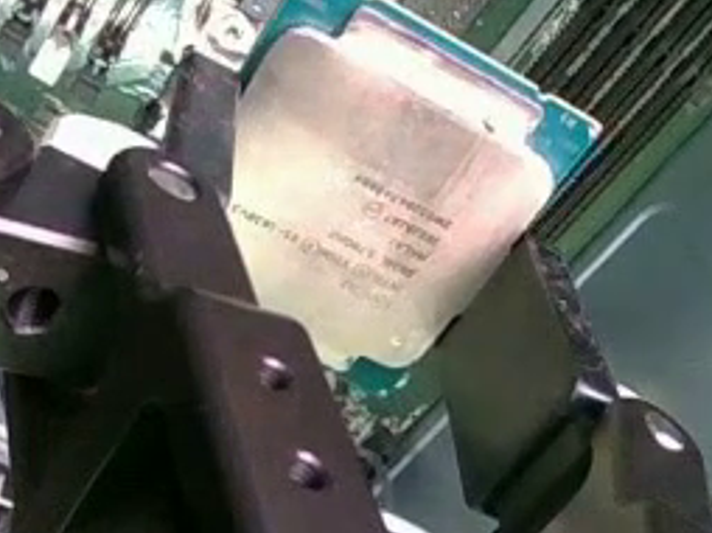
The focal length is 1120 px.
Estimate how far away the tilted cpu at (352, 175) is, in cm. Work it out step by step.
Real size ≈ 4.3 cm
Edge pixels: (235, 105), (500, 263)
Apparent size = √((500 − 235)² + (263 − 105)²) = 309 px
Depth = focal length × real size / apparent size = 1120 × 4.3 / 309 = 15.6 cm
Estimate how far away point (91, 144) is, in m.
0.13
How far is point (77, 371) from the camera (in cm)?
11.3
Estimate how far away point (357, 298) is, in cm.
15.9
